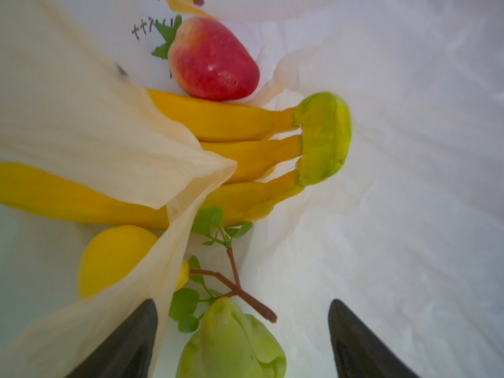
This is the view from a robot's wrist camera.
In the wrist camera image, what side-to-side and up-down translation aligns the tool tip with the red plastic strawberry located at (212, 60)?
Left 2.3 centimetres and up 9.6 centimetres.
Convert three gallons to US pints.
24 pints
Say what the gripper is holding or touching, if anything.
The gripper doesn't appear to be holding anything; its two dark fingers are apart at the bottom of the picture.
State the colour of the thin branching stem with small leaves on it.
Reddish brown
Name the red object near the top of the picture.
It is a red toy fruit that looks like a strawberry.
